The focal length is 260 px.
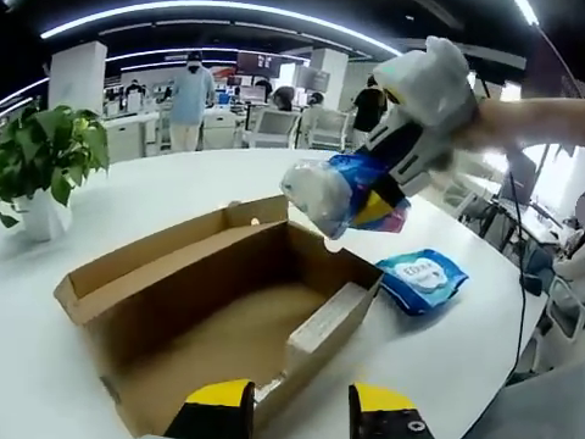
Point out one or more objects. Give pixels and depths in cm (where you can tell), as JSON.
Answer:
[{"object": "flat blue packet", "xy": [423, 279], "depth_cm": 35.9}, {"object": "potted plant", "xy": [34, 161]}, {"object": "white table", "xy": [11, 349]}, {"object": "open cardboard shoe box", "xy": [205, 314], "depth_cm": 28.9}]

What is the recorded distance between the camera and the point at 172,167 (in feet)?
2.672

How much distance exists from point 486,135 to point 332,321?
0.782 ft

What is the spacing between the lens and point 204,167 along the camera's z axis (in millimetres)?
825

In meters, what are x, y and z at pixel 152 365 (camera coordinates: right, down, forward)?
(-0.157, 0.151, 0.217)

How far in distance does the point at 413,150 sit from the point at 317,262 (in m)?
0.192

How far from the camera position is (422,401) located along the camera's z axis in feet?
0.692

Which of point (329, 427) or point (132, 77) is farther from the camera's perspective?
point (132, 77)

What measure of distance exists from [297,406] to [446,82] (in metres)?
0.326

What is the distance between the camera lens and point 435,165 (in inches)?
8.22

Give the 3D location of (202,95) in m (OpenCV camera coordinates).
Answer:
(-0.918, -1.318, 2.341)

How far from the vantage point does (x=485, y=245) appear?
2.053 feet

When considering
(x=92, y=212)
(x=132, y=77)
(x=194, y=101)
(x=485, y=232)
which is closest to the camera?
(x=92, y=212)

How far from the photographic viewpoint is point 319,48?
4684 millimetres

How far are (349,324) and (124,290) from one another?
0.249 m

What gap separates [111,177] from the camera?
717 millimetres

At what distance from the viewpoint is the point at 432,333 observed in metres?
0.309

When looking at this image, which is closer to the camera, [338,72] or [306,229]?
[306,229]
